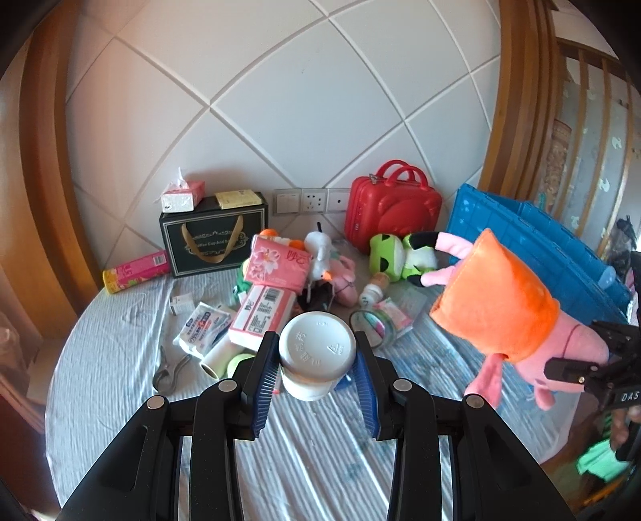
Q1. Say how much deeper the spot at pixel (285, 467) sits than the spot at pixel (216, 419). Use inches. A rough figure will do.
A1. 9

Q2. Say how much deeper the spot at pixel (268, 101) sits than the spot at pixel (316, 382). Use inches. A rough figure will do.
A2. 17

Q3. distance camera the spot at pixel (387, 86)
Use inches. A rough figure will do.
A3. 23

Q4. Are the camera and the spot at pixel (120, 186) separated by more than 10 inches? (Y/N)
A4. Y.

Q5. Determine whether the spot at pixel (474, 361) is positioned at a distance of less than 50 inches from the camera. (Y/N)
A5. Y.

